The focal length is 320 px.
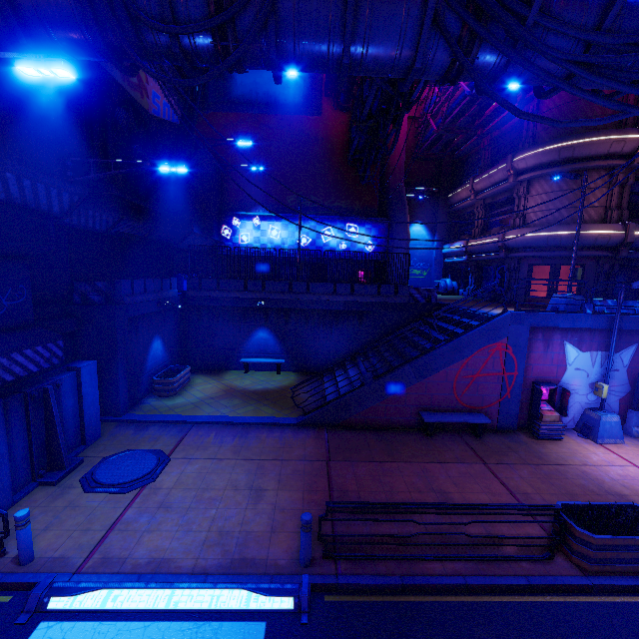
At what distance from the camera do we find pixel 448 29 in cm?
639

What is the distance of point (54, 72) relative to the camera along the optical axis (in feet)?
15.2

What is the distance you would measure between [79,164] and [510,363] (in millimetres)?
15763

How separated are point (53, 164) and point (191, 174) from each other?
10.2 m

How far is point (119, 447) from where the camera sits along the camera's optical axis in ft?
33.9

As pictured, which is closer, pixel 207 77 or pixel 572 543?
pixel 207 77

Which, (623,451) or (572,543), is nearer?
(572,543)

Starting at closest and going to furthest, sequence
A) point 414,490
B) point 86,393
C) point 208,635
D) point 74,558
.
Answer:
point 208,635 < point 74,558 < point 414,490 < point 86,393

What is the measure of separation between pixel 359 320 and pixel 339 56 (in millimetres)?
12940

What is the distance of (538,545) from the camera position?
6684 millimetres

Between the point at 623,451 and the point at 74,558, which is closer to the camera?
the point at 74,558

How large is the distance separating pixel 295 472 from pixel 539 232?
1878 cm

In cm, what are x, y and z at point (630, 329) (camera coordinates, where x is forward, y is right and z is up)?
(1235, 1202, -41)

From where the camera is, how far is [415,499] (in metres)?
8.42

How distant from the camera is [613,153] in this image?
16.6 meters

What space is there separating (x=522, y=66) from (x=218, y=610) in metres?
11.8

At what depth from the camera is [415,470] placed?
9688 mm

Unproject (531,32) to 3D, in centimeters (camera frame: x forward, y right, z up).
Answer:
(643, 427, 578)

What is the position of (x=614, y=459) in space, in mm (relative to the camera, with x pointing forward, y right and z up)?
(10695, 9876, -4696)

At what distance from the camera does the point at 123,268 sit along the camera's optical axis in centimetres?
1256

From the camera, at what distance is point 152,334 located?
14656mm

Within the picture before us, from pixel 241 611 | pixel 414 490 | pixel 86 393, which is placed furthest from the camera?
pixel 86 393

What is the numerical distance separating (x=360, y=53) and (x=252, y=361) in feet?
47.4
